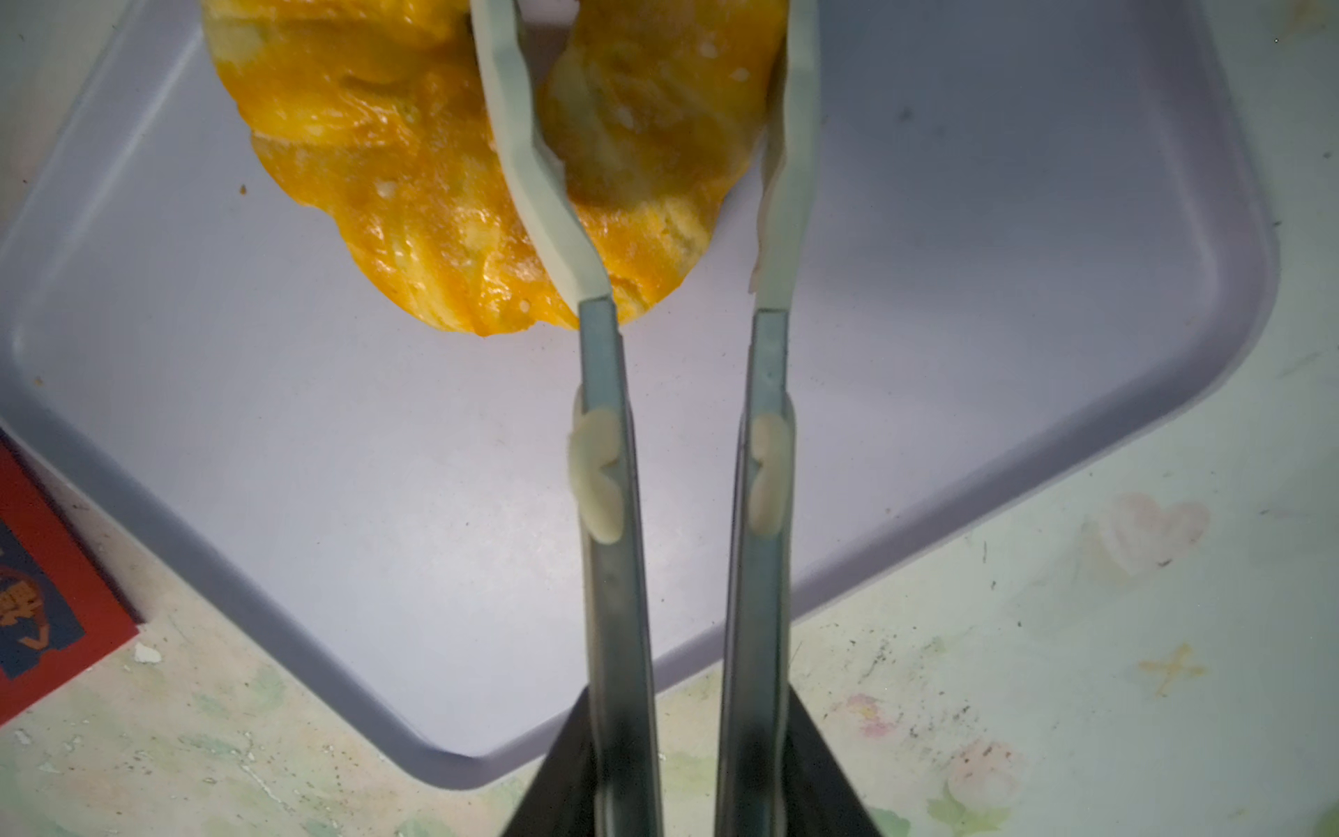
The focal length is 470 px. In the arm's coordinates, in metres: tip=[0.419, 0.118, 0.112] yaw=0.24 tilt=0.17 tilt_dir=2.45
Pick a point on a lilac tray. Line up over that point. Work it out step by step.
Lilac tray: at (364, 472)
Where the gripper would land: (699, 494)
Offset right in the picture ≈ -0.134 m
Offset up in the picture ≈ 0.005 m
Picture right, in the arm's axes = (cos(yaw), sin(yaw)) = (cos(0.24), sin(0.24)) = (0.971, 0.238)
Picture up, in the arm's axes = (-sin(yaw), cos(yaw)) = (-0.238, 0.971)
Move = offset right × picture right + offset up × picture up = -0.134 × (0.971, 0.238) + 0.005 × (-0.238, 0.971) = (-0.131, -0.027) m
Target = tip + move = (0.419, 0.118) + (-0.131, -0.027) = (0.288, 0.091) m
Length of the move = √((-0.131)² + (-0.027)²) = 0.134 m
Lined up before the move (within 0.02 m)? 0.134 ≥ 0.02, so no
